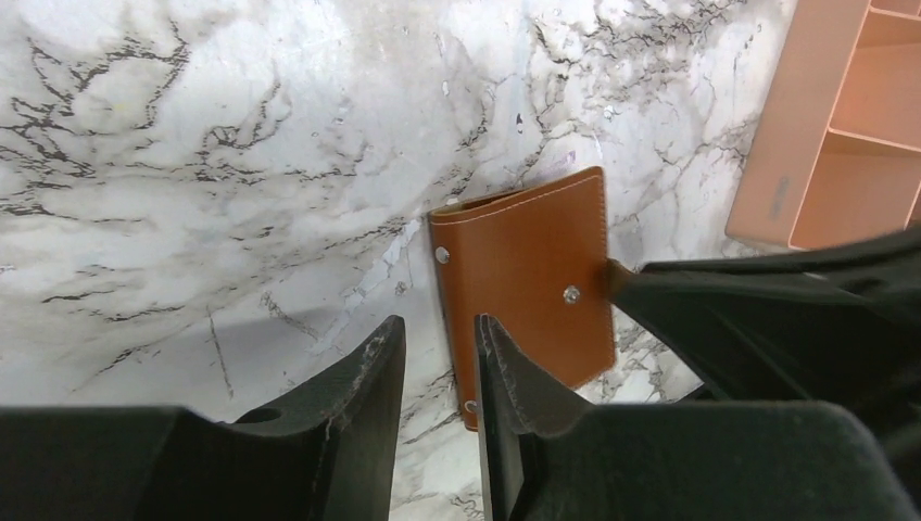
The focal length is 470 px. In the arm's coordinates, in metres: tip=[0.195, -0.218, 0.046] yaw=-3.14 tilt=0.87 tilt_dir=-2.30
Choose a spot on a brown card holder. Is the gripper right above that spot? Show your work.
Brown card holder: at (519, 241)
Going straight down, the gripper lands at: (386, 297)
Gap right in the picture ≈ 0.050 m
Gap up in the picture ≈ 0.018 m
Picture right, in the arm's axes = (cos(yaw), sin(yaw)) = (cos(-3.14), sin(-3.14)) = (-1.000, -0.002)
Picture up, in the arm's axes = (-sin(yaw), cos(yaw)) = (0.002, -1.000)
Move = gap right × picture right + gap up × picture up = 0.050 × (-1.000, -0.002) + 0.018 × (0.002, -1.000) = (-0.050, -0.018) m
New position = tip + move = (0.195, -0.218) + (-0.050, -0.018) = (0.145, -0.236) m
Distance to move = √((-0.050)² + (-0.018)²) = 0.053 m
Lined up (within 0.02 m)? 0.053 ≥ 0.02, so no
